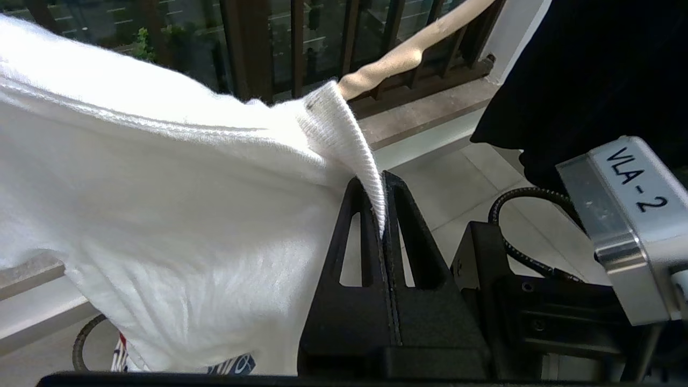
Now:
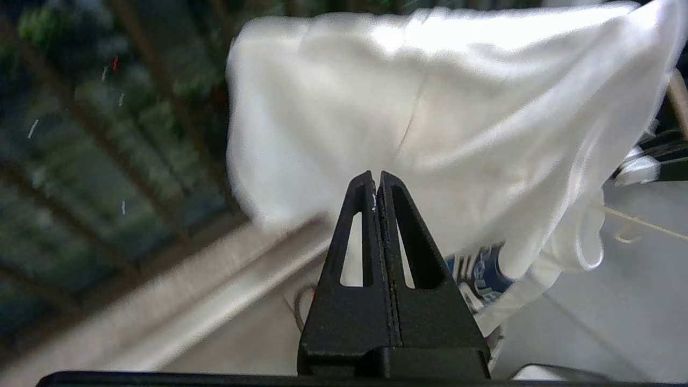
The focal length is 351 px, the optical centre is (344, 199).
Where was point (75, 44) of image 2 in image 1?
out of view
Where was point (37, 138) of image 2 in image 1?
out of view
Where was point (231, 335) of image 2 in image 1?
[52, 345]
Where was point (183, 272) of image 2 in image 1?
out of view
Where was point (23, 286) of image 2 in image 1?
out of view
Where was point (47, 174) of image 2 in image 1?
out of view
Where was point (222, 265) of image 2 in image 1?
[30, 269]
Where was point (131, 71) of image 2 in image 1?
out of view
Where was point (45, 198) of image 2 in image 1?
out of view
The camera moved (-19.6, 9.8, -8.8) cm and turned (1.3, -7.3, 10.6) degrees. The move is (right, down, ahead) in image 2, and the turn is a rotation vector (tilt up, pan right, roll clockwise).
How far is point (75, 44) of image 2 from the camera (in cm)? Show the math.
In image 1: out of view, so can't triangulate
Depth by eye ≈ 47.6 cm
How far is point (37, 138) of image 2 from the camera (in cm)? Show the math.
In image 1: out of view, so can't triangulate
Depth by eye ≈ 51.9 cm
